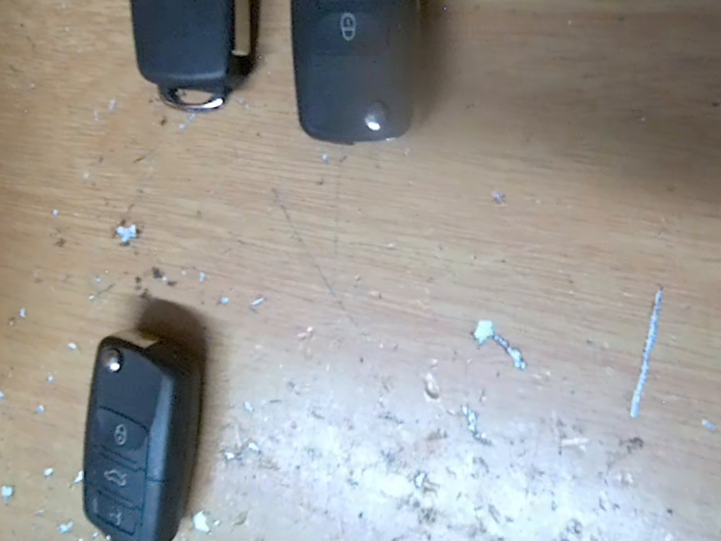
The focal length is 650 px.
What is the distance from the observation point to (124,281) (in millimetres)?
217

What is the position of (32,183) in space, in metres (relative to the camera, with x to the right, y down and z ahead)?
(-0.106, -0.028, 0.224)

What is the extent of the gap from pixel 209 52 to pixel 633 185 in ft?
0.37

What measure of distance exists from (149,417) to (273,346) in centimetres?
4.0

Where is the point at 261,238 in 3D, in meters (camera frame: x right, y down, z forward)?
(-0.028, -0.010, 0.194)

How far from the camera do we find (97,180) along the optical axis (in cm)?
21.3

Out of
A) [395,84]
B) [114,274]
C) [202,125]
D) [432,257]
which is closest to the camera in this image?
[395,84]

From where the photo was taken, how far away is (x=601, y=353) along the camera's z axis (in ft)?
0.53

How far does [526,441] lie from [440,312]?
0.04 m

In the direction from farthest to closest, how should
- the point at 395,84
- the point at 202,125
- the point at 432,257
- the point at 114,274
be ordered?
the point at 114,274 → the point at 202,125 → the point at 432,257 → the point at 395,84

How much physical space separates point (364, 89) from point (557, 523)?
0.12 metres

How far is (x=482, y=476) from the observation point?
0.593ft

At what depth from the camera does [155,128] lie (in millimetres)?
202

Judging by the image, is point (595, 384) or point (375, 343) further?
point (375, 343)

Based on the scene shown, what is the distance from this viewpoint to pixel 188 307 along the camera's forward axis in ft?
0.69

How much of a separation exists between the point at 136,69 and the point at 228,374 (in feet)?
0.30

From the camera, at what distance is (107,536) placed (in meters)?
0.22

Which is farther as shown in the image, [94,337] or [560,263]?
[94,337]

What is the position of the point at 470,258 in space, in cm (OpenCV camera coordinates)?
(3.0, -0.3, 17.1)

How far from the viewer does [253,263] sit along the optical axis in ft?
0.65

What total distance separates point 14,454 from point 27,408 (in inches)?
0.73

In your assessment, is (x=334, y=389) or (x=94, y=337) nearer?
(x=334, y=389)

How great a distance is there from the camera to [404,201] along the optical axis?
0.17m
